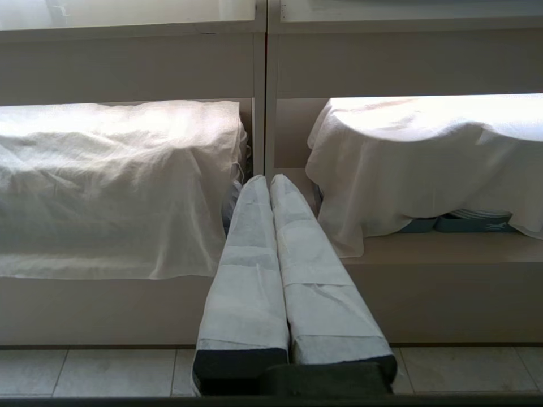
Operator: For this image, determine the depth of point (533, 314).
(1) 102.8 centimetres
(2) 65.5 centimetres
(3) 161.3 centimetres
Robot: 1
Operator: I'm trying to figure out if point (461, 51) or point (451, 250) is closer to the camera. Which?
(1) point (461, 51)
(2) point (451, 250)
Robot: 1
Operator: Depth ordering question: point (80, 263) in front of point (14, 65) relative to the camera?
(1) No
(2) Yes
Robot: 1
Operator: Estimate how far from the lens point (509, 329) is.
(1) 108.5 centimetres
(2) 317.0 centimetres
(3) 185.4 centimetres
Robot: 1
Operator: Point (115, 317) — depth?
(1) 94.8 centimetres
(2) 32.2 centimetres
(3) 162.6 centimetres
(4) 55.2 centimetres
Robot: 1
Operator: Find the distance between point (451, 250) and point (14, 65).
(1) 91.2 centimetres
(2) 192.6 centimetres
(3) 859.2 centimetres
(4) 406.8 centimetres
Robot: 1
